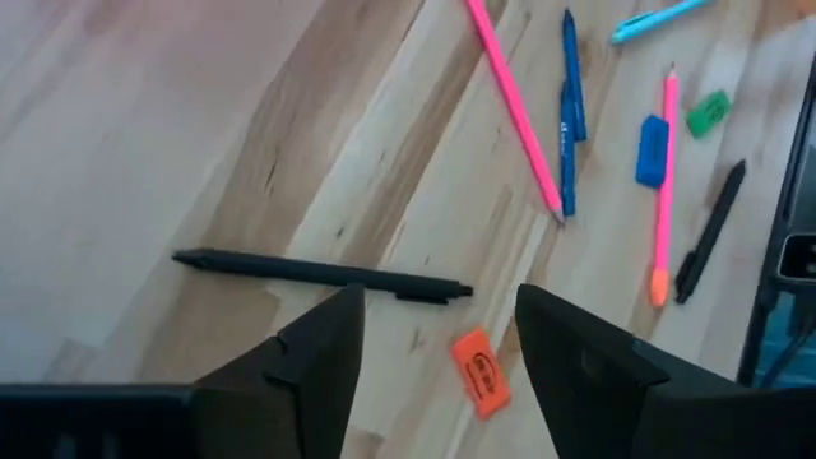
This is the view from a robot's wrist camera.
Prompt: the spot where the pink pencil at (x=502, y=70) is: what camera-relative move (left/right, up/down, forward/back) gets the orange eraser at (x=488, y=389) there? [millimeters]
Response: right: 12 mm, then up: 185 mm, then forward: 17 mm

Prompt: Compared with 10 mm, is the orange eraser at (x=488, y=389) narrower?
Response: no

